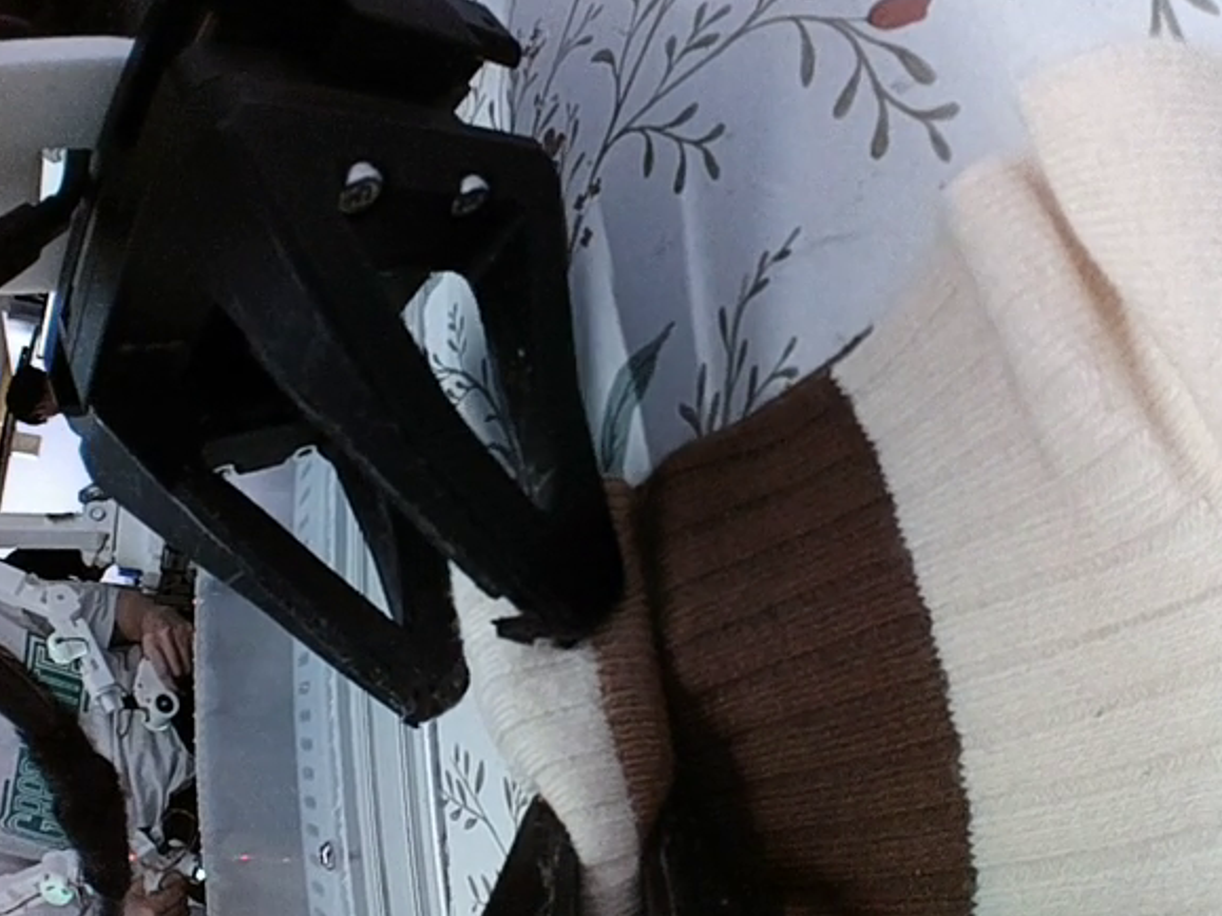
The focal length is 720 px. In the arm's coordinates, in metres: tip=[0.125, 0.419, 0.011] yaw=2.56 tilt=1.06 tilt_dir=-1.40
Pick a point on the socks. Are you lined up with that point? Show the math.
Socks: pixel (560, 733)
Spot straight below the gripper: (643, 813)
Offset right in the picture ≈ 0.007 m (as if seen from straight overhead; perspective puts the point's pixel left of the landing spot)
Offset up in the picture ≈ 0.015 m
Picture right, in the arm's axes = (cos(yaw), sin(yaw)) = (cos(2.56), sin(2.56)) = (-0.836, 0.549)
Picture up, in the arm's axes = (-sin(yaw), cos(yaw)) = (-0.549, -0.836)
Move = offset right × picture right + offset up × picture up = 0.007 × (-0.836, 0.549) + 0.015 × (-0.549, -0.836) = (-0.014, -0.009) m
New position = tip + move = (0.125, 0.419) + (-0.014, -0.009) = (0.111, 0.410) m
Distance to move = √((-0.014)² + (-0.009)²) = 0.017 m
Lined up (within 0.02 m)? 0.017 < 0.02, so yes
